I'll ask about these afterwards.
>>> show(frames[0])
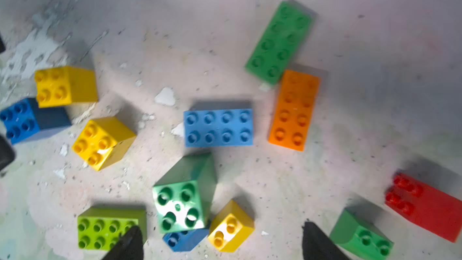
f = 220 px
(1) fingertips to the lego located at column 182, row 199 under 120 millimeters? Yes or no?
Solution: yes
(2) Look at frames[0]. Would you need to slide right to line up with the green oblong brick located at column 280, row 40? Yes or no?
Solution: yes
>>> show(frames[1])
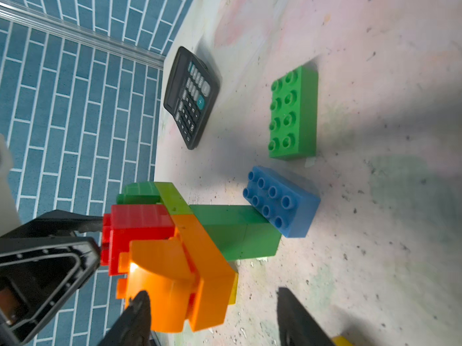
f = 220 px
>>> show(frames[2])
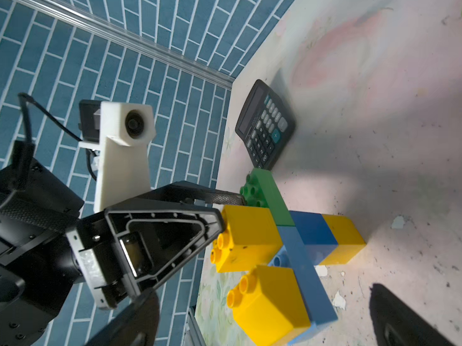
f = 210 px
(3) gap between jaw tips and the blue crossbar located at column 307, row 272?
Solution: 57 millimeters
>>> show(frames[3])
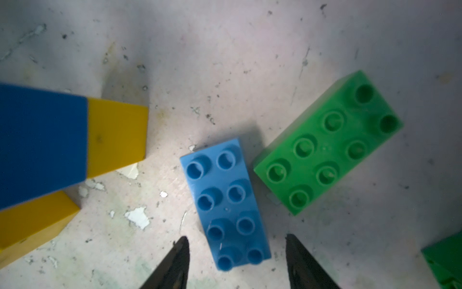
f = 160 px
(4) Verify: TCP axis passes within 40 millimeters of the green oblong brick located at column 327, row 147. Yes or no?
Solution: no
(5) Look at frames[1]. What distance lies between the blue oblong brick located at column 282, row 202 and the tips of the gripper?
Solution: 92 millimeters
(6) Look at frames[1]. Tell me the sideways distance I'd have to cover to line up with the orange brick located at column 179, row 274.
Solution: left: 14 millimeters
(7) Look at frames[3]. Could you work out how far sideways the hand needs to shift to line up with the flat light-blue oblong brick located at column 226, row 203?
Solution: left: 4 millimeters
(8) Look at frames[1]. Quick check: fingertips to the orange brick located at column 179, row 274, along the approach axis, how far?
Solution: 11 millimeters
